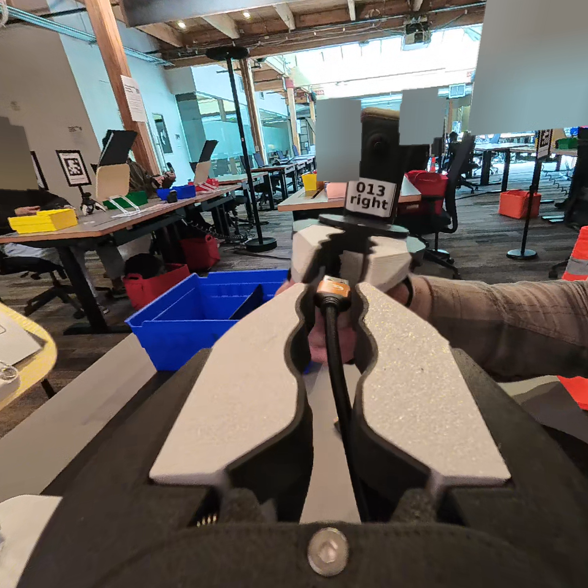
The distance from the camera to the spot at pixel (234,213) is 17 feet.
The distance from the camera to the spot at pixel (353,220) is 1 foot.
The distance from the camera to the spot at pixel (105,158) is 8 feet.
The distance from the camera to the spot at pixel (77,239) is 8 feet.
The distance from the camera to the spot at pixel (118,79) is 13 feet.
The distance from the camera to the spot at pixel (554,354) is 1 foot.
